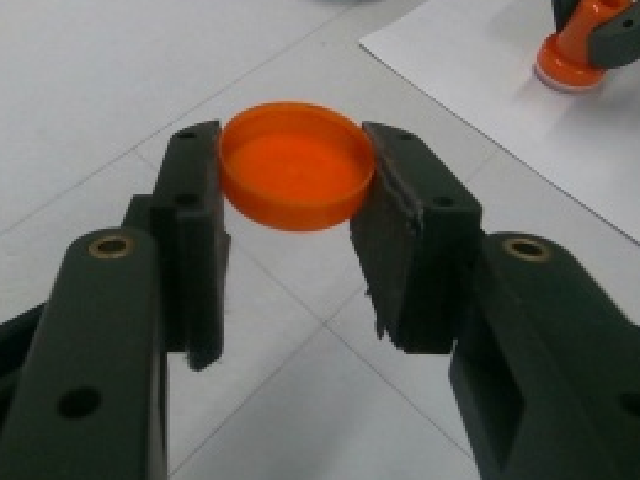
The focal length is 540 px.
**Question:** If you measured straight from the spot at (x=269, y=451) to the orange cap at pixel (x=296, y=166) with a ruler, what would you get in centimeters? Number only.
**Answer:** 7.7

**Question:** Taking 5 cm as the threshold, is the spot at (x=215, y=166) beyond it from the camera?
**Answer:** Yes.

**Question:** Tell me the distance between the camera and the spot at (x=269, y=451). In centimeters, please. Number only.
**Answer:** 13.8

